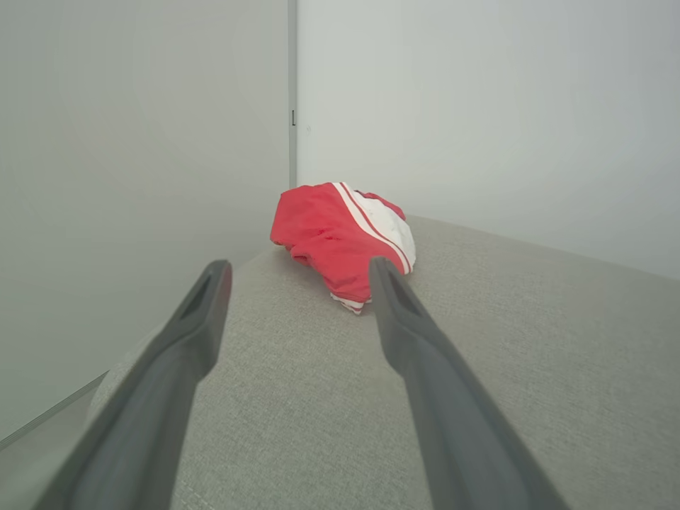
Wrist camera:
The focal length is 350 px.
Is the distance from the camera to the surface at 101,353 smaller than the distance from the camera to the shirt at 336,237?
No

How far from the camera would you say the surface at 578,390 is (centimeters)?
Approximately 28 cm

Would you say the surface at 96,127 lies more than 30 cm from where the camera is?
Yes

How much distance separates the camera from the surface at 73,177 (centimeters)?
Approximately 45 cm

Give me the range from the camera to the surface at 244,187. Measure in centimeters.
Approximately 77 cm

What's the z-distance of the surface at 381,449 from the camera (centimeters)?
Approximately 24 cm

